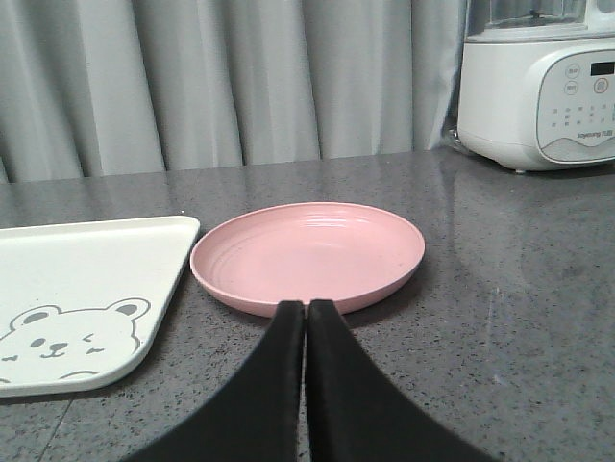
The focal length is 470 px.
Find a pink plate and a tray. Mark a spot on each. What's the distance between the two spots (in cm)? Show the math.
Pink plate: at (349, 254), depth ≈ 43.3 cm
Tray: at (88, 288), depth ≈ 41.1 cm
Offset in the image plane ≈ 22.7 cm
Depth offset = 43.3 − 41.1 = 2.2 cm
Distance = √(offset in the image plane² + depth offset²) = √(22.7² + 2.2²) = 22.8 cm
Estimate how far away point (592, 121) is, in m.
0.580
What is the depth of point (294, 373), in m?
0.083
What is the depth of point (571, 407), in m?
0.261
